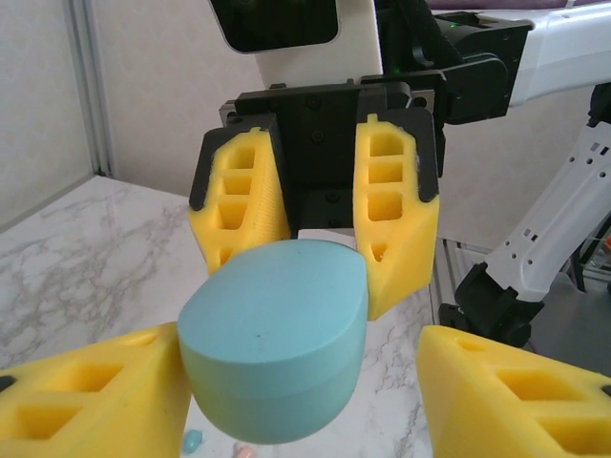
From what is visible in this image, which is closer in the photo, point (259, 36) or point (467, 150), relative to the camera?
point (259, 36)

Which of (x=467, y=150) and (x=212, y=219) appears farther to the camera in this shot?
(x=467, y=150)

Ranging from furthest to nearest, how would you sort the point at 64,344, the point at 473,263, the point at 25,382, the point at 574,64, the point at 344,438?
1. the point at 473,263
2. the point at 64,344
3. the point at 344,438
4. the point at 574,64
5. the point at 25,382

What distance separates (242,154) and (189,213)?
3.1 centimetres

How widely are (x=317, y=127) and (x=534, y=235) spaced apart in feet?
1.149

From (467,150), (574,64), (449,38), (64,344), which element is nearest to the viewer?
(449,38)

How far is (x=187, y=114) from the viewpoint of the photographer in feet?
2.530

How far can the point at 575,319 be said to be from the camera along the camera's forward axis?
2.098 feet

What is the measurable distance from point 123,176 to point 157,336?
90.6 cm

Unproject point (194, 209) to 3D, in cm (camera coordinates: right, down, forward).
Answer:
(-3.7, -0.7, 12.8)

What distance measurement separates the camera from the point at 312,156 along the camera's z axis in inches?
6.54

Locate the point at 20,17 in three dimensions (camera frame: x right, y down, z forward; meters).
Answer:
(-0.449, -0.336, 0.592)

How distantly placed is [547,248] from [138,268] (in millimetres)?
553

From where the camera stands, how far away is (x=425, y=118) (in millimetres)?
127

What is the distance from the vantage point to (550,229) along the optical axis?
39.0 cm

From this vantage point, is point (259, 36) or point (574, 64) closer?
point (259, 36)

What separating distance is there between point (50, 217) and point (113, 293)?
0.804 feet

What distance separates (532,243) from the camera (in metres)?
0.403

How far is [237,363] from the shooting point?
66 millimetres

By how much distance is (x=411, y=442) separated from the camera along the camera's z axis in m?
0.418

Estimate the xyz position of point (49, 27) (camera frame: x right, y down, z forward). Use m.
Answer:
(-0.442, -0.351, 0.646)

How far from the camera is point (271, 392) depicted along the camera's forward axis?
68 mm

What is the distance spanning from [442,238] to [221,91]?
1.792 feet
